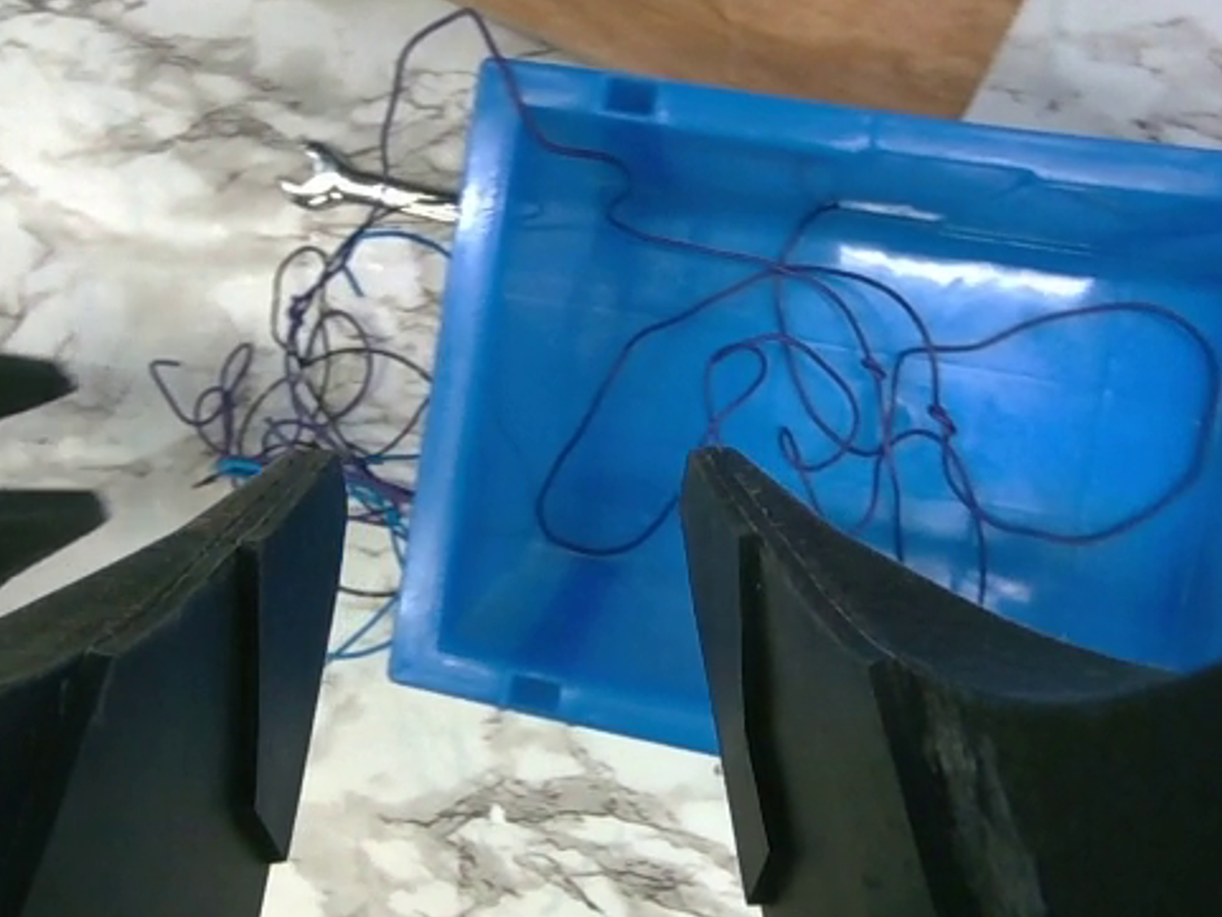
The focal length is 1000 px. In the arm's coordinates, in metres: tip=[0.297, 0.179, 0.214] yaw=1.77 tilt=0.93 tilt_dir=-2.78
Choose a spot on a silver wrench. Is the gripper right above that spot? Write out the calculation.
Silver wrench: pixel (334, 181)
Spot straight below the gripper: (654, 419)
Error right in the picture ≈ -0.117 m
Error up in the picture ≈ 0.087 m
Picture right, in the arm's axes = (cos(yaw), sin(yaw)) = (cos(1.77), sin(1.77)) = (-0.198, 0.980)
Picture up, in the arm's axes = (-sin(yaw), cos(yaw)) = (-0.980, -0.198)
Move = error right · picture right + error up · picture up = -0.117 · (-0.198, 0.980) + 0.087 · (-0.980, -0.198) = (-0.062, -0.132) m
New position = tip + move = (0.297, 0.179) + (-0.062, -0.132) = (0.235, 0.047) m
Length of the move = √((-0.062)² + (-0.132)²) = 0.146 m
Lined up (within 0.02 m)? 0.146 ≥ 0.02, so no
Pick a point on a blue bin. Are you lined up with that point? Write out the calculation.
Blue bin: pixel (1202, 389)
Spot straight below the gripper: (654, 419)
Error right in the picture ≈ 0.169 m
Error up in the picture ≈ 0.009 m
Picture right, in the arm's axes = (cos(yaw), sin(yaw)) = (cos(1.77), sin(1.77)) = (-0.198, 0.980)
Picture up, in the arm's axes = (-sin(yaw), cos(yaw)) = (-0.980, -0.198)
Move = error right · picture right + error up · picture up = 0.169 · (-0.198, 0.980) + 0.009 · (-0.980, -0.198) = (-0.042, 0.164) m
New position = tip + move = (0.297, 0.179) + (-0.042, 0.164) = (0.255, 0.343) m
Length of the move = √((-0.042)² + 0.164²) = 0.169 m
Lined up (within 0.02 m)? 0.169 ≥ 0.02, so no
